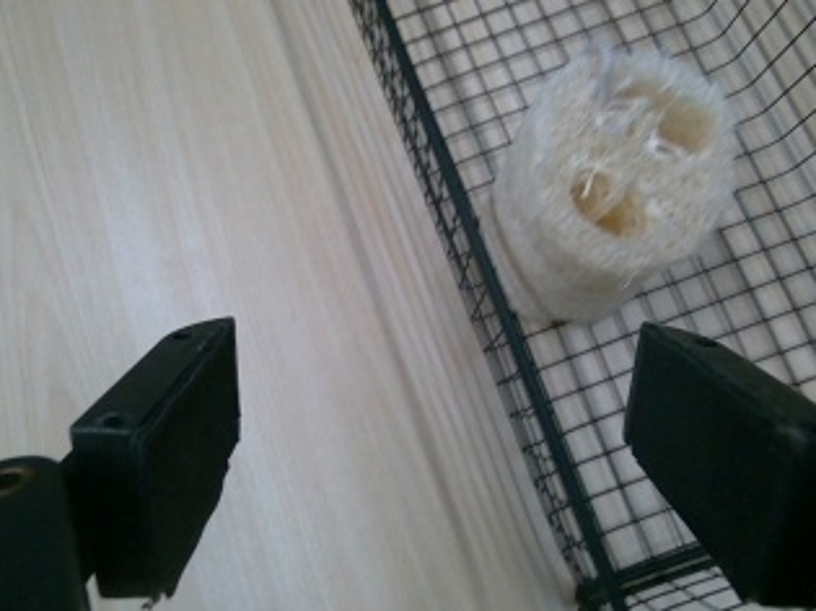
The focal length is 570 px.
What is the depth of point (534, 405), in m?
0.141
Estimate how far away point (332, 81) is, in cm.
25.6
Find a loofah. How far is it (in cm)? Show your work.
Position in the image: (612, 190)
Edge pixels: (539, 92), (664, 266)
Apparent span = √((664 - 539)² + (266 - 92)²) = 214 px
Real span ≈ 5.8 cm
Depth = focal length · real span / apparent span = 570 · 5.8 / 214 = 15.4 cm
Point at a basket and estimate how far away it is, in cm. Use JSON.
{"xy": [804, 286], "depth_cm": 22.2}
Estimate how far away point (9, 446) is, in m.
0.232
